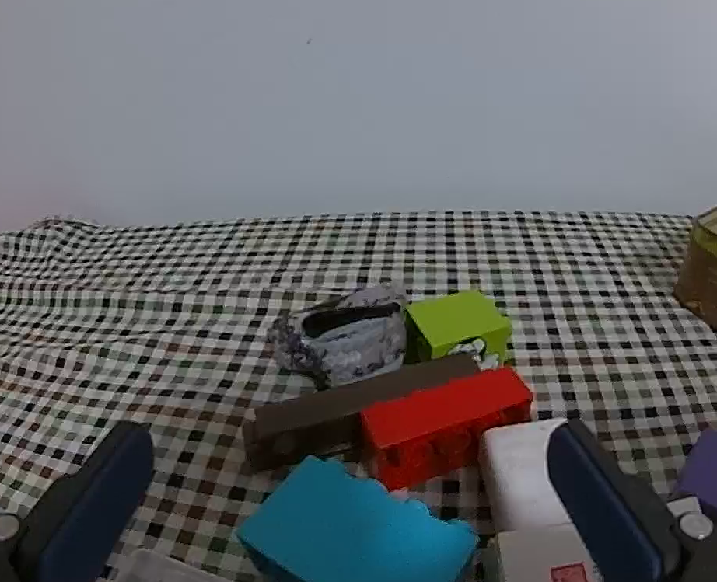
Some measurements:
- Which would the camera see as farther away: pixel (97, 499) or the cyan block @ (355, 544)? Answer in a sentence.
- Between pixel (97, 499) and the cyan block @ (355, 544), the greater distance from the camera belongs to the cyan block @ (355, 544).
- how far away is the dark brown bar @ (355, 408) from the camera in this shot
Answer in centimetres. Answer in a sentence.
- The depth at the dark brown bar @ (355, 408) is 18.1 cm.
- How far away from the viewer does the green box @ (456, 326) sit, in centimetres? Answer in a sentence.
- As far as I can tell, the green box @ (456, 326) is 20.6 cm from the camera.
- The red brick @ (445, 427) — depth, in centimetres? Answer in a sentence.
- The red brick @ (445, 427) is at a depth of 16.1 cm.
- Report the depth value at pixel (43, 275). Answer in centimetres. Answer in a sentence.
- From where the picture was taken, pixel (43, 275) is about 33.7 cm away.
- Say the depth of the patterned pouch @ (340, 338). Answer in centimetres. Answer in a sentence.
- In camera coordinates, the patterned pouch @ (340, 338) has a depth of 21.3 cm.
